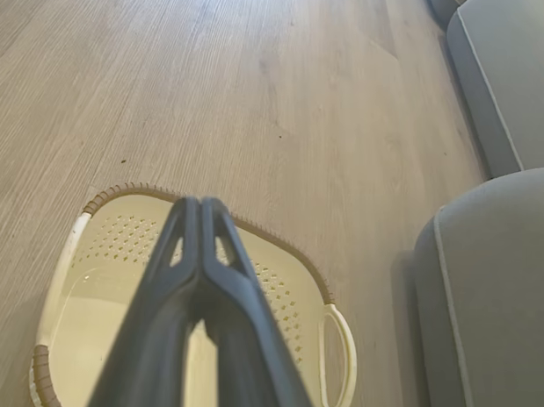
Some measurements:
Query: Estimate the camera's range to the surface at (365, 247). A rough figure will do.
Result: 84 centimetres
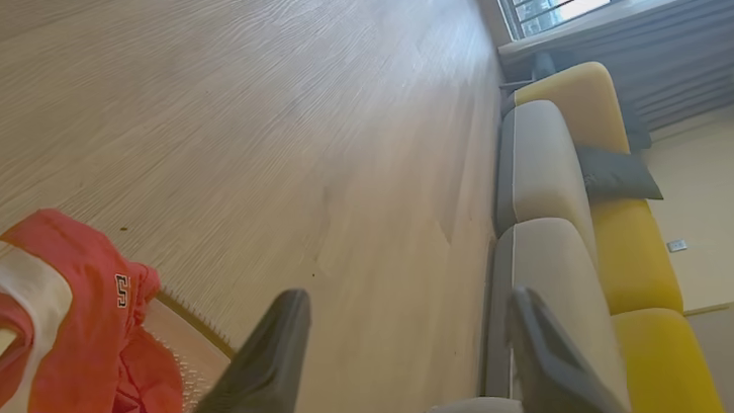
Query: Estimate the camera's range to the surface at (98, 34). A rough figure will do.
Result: 65 centimetres
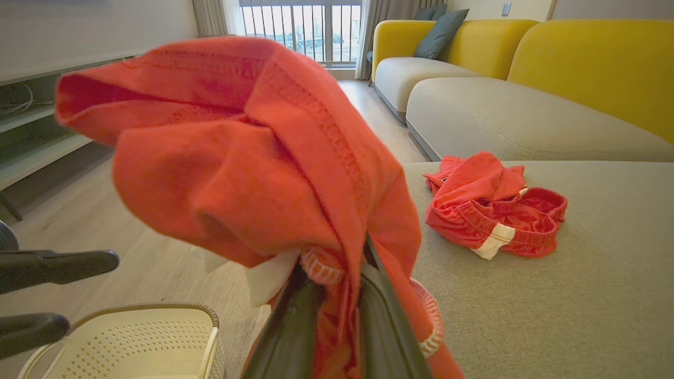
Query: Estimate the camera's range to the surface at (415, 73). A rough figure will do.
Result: 176 centimetres
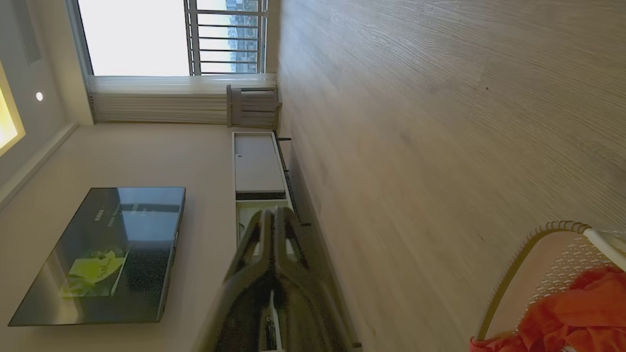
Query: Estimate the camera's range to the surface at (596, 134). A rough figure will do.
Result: 51 centimetres
